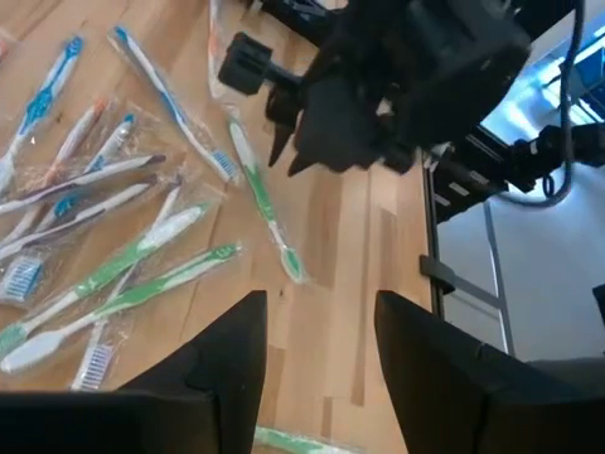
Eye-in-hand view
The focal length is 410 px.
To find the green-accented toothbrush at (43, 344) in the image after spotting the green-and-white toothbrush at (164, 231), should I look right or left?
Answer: left
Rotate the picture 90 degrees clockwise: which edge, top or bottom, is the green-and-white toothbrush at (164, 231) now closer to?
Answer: top
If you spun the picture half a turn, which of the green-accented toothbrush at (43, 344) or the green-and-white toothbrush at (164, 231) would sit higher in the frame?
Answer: the green-accented toothbrush
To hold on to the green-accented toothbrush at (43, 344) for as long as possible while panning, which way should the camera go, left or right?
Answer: left
